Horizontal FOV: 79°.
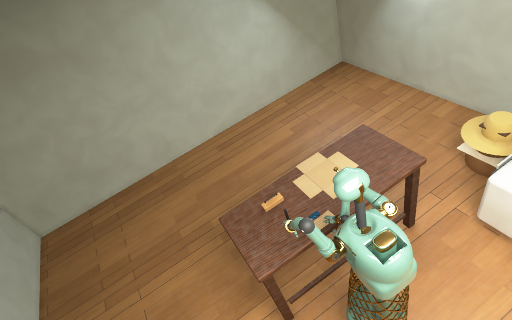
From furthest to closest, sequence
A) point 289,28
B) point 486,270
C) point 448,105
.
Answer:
point 289,28 → point 448,105 → point 486,270

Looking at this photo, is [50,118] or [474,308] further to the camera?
[50,118]

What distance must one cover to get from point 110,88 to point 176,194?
4.631ft

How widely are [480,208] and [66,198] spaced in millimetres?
4313

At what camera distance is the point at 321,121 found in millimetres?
4017

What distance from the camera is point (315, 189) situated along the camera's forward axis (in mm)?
2208

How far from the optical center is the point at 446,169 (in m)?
2.979

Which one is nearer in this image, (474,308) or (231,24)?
(474,308)

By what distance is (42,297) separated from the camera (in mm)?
3240

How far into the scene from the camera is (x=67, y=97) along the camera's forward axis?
3304 millimetres

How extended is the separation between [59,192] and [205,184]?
1.751 metres

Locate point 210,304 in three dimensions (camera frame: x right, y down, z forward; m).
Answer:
(-0.389, 1.235, 2.675)

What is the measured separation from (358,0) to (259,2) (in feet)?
4.206

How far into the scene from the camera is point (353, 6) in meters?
4.123

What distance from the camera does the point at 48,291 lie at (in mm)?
3274

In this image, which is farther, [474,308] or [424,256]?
[424,256]

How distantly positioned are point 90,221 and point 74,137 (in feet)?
3.527

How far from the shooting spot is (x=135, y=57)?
3.439 metres

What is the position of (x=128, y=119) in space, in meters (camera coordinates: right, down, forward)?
(-1.521, -0.483, 3.735)

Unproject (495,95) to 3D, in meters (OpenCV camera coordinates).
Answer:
(2.396, -0.645, 3.132)

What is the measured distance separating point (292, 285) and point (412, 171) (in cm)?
131.2

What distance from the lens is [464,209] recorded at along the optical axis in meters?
2.647

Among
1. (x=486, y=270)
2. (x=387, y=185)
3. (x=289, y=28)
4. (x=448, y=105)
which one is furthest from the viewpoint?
(x=289, y=28)
